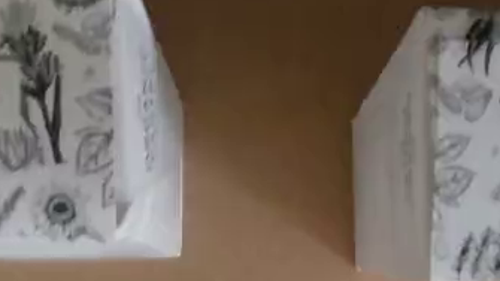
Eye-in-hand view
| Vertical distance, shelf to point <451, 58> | 19 cm |
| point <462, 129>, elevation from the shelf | 19 cm |
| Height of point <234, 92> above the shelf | 0 cm |
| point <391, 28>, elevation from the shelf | 0 cm |
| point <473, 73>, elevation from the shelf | 19 cm |
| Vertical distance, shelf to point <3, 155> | 19 cm |
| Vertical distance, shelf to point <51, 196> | 18 cm |
